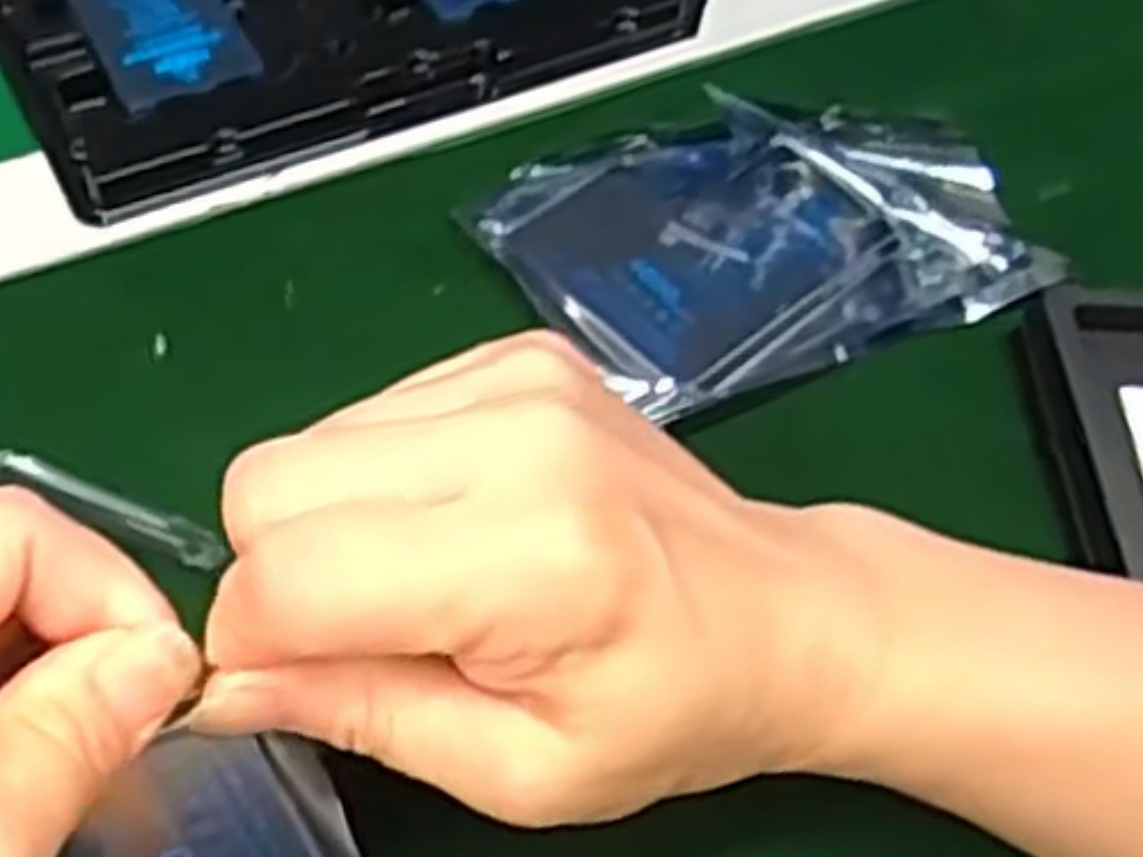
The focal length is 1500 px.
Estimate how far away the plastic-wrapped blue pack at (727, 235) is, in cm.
42.0
